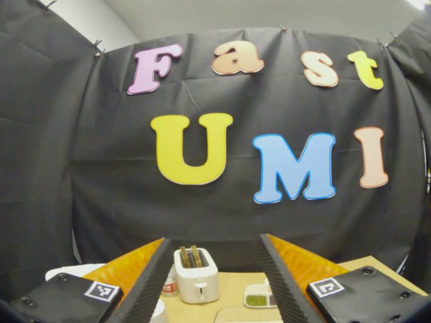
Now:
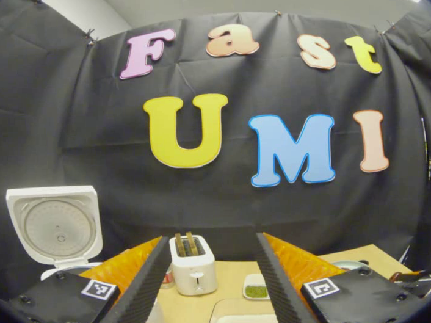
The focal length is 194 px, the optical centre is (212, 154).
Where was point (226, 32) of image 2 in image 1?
[232, 49]
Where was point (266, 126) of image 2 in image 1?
[269, 145]
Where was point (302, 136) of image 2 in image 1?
[304, 155]
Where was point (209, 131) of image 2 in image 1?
[214, 150]
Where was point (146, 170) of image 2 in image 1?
[152, 185]
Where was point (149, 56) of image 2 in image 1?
[156, 72]
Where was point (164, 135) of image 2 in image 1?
[171, 152]
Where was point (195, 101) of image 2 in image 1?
[201, 120]
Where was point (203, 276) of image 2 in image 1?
[206, 286]
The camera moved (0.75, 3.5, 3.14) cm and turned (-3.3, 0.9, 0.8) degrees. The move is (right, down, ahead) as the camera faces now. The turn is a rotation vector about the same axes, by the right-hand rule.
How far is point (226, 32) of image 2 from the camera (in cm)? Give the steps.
In image 1: (232, 49)
Lens distortion: too large to triangulate
Estimated depth ≈ 78.9 cm
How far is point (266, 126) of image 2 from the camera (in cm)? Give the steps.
In image 1: (269, 145)
Lens distortion: too large to triangulate
Estimated depth ≈ 74.0 cm
